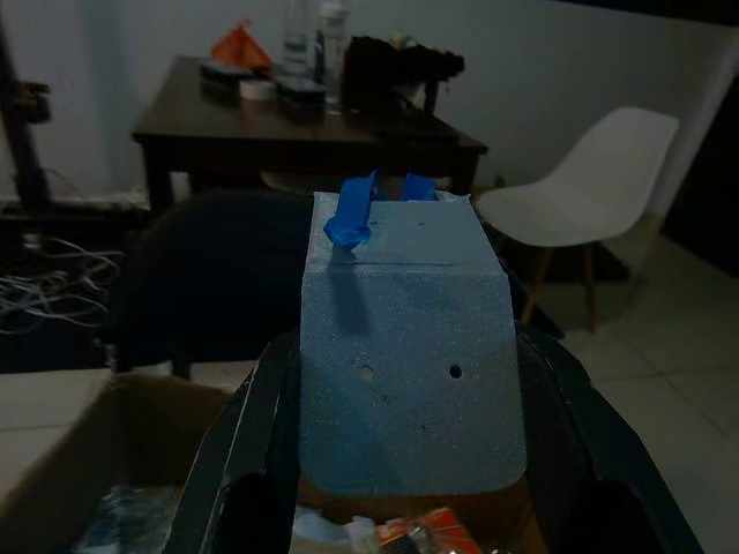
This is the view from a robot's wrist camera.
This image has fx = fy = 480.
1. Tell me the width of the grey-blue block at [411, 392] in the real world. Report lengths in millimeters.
42mm
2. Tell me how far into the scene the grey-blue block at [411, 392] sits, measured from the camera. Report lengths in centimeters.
9.2cm
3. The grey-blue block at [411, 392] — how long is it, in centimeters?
6.9cm
